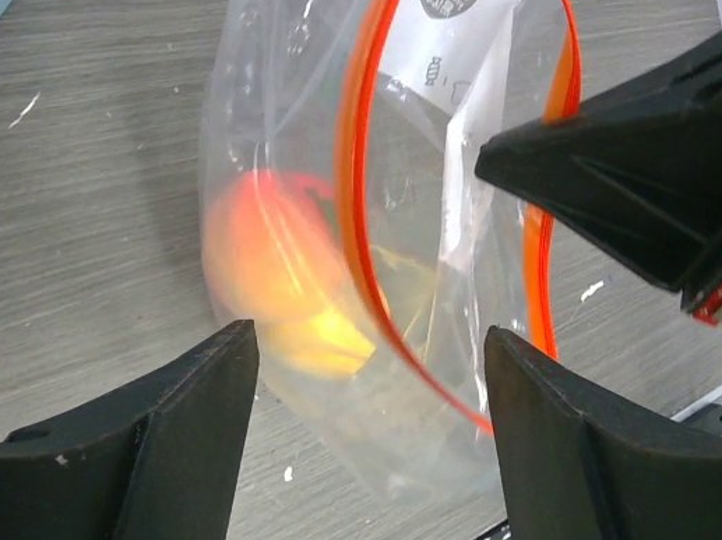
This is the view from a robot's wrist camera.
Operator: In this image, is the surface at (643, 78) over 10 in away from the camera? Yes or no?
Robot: No
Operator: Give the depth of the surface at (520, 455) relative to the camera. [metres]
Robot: 0.111 m.
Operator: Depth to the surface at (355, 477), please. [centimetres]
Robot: 38.8 cm from the camera.
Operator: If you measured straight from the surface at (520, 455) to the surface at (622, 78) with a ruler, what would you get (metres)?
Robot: Just about 0.511 m.
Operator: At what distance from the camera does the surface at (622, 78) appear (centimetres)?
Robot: It's about 51.7 cm away.
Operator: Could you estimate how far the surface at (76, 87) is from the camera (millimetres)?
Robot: Maybe 319 mm.
